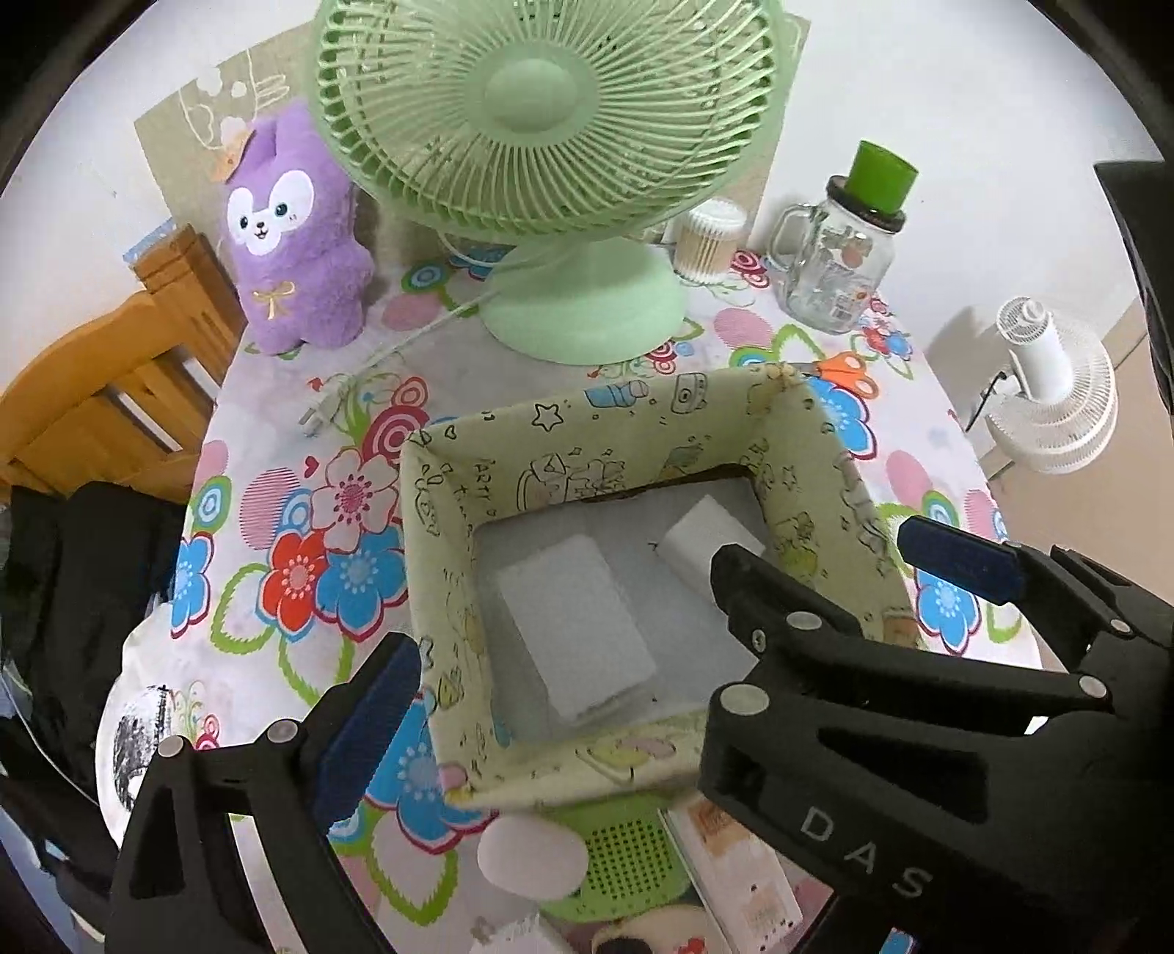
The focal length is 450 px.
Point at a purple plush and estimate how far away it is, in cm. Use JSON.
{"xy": [303, 273], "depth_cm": 26.0}
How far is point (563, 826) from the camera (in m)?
0.180
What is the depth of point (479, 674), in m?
0.181
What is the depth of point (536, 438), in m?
0.196
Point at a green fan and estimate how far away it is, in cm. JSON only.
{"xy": [544, 127], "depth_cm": 12.9}
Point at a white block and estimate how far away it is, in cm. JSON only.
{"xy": [564, 601], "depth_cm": 21.2}
